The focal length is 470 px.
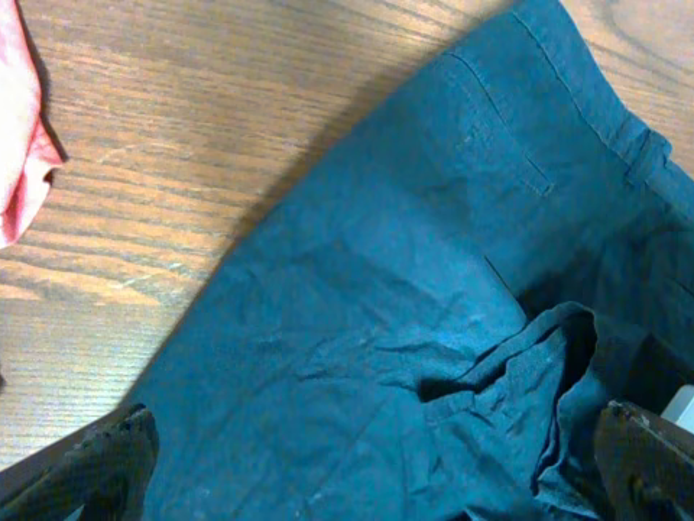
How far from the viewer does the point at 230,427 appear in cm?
27.5

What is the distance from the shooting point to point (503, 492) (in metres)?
0.293

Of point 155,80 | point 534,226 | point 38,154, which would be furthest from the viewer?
point 534,226

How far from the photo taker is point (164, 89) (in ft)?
0.923

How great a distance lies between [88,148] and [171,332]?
113mm

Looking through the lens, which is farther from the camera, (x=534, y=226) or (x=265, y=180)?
(x=534, y=226)

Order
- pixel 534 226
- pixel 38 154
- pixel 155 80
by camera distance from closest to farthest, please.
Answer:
pixel 38 154, pixel 155 80, pixel 534 226

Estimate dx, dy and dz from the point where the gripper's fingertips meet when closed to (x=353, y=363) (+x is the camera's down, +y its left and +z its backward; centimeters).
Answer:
(2.9, 0.1, -19.3)

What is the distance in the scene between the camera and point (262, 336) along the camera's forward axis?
27.7cm

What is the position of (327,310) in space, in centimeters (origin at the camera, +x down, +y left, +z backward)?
(3.0, 1.1, -28.1)

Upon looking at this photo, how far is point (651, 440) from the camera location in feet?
0.244

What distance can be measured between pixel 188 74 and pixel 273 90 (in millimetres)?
50

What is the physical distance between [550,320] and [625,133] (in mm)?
164

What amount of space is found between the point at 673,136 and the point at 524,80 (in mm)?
150

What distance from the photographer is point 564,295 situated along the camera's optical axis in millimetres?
324

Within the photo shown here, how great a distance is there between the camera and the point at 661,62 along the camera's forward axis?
35.9cm

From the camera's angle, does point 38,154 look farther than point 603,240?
No

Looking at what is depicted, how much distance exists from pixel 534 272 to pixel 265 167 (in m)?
0.193

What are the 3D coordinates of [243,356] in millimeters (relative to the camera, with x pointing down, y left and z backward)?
(56, 59, -277)

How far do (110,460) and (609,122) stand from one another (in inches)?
14.60

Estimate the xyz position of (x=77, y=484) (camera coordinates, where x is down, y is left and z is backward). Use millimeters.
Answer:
(34, 41, -73)

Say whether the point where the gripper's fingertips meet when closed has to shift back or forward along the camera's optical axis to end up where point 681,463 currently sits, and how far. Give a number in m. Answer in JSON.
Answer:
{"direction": "back", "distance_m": 0.028}

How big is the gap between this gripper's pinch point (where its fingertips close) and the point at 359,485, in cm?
21.9

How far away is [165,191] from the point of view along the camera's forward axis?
27.8cm

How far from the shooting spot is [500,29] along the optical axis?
30.8cm

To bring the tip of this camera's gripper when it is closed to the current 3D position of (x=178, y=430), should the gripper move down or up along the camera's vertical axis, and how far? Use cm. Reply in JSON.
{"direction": "down", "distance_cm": 6.1}

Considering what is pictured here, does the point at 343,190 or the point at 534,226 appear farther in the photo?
the point at 534,226
